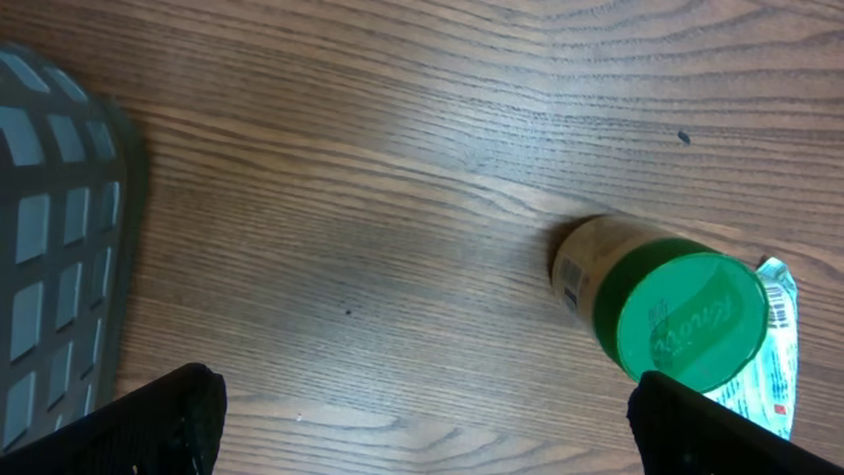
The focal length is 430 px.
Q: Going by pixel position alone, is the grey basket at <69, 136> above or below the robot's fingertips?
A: Above.
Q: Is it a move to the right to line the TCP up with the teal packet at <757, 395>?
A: Yes.
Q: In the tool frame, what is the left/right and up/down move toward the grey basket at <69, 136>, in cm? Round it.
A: Left: 13 cm, up: 4 cm.
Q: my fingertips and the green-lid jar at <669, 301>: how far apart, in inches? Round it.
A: About 5 in.
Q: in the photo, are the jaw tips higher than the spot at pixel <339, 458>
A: Yes.
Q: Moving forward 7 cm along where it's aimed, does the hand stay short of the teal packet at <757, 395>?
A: Yes.
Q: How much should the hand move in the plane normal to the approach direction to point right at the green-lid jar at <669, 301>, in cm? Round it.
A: Right: 10 cm, down: 3 cm.
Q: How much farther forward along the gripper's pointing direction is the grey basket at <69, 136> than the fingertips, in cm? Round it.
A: About 9 cm.
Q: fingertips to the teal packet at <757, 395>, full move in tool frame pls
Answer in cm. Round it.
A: Right: 20 cm, down: 12 cm, forward: 11 cm.
